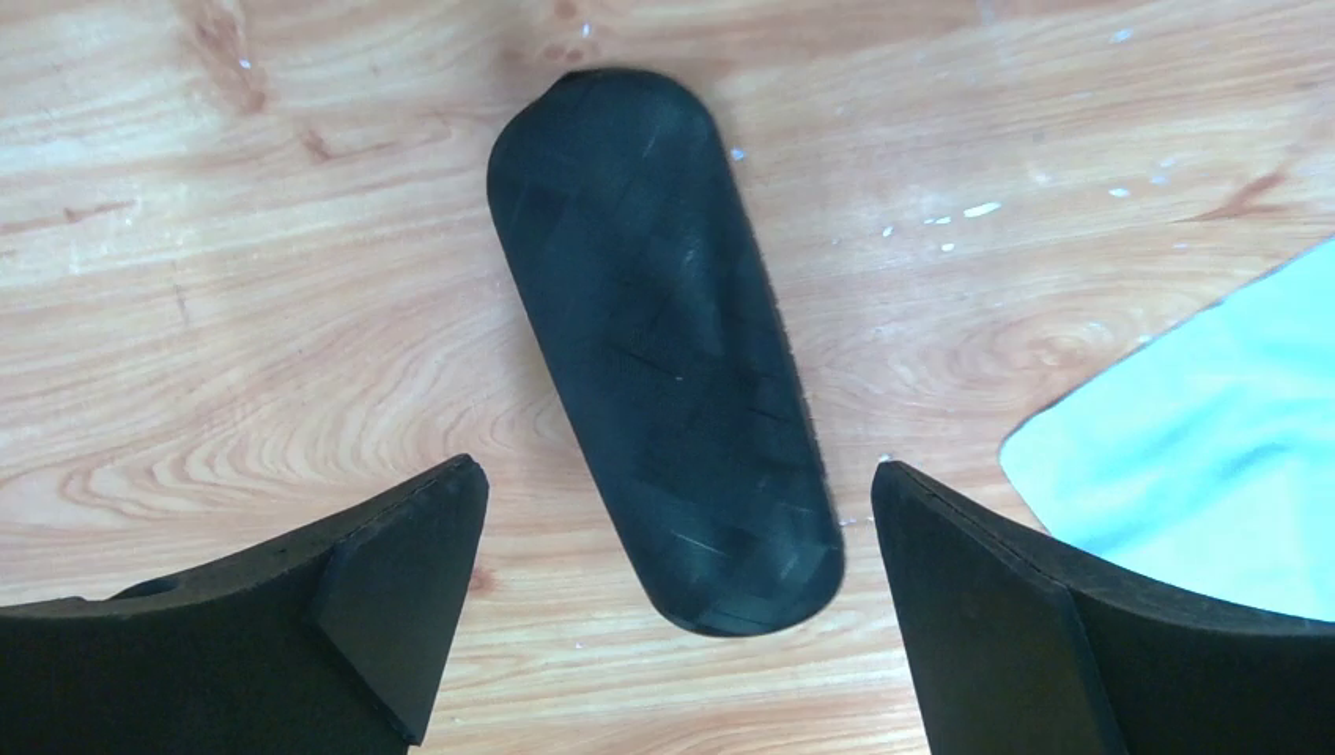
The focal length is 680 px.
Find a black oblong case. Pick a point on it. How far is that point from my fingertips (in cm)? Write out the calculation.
Where the fingertips would meet: pixel (676, 469), depth ≈ 14.9 cm
Black oblong case: pixel (661, 346), depth ≈ 17.1 cm
Forward = object depth - fingertip depth = 17.1 - 14.9 = 2.2 cm
Right of the fingertips ≈ -0.4 cm
Down from the fingertips ≈ -2.8 cm
Distance = √(forward² + right² + down²) = √(2.2² + (-0.4)² + (-2.8)²) = 3.6 cm
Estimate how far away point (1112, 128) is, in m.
0.183
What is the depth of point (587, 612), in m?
0.233
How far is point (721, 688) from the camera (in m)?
0.242
